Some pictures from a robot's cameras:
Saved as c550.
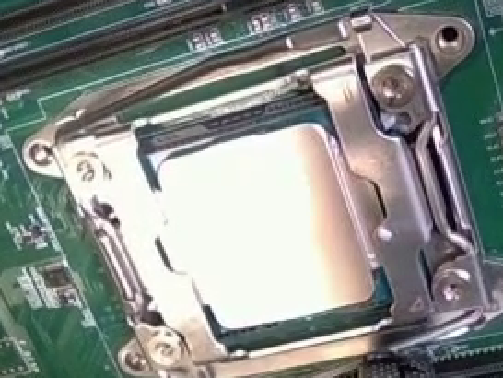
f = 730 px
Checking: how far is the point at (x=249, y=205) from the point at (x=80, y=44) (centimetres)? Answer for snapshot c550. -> Roughly 5cm in a straight line.
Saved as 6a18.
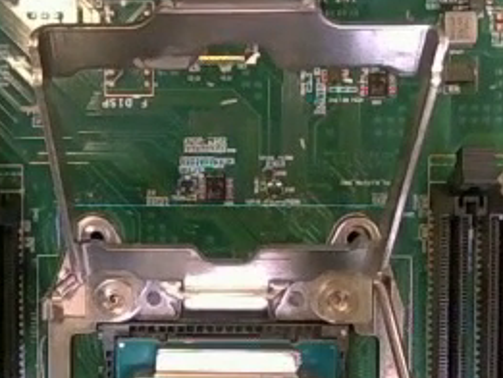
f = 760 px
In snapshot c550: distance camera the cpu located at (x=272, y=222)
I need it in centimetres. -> Close to 16cm.
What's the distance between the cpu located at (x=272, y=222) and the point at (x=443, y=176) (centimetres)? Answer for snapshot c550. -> Roughly 4cm in a straight line.
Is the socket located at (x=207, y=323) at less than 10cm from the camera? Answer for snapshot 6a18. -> no
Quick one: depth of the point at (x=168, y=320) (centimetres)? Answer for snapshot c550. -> That's 17cm.
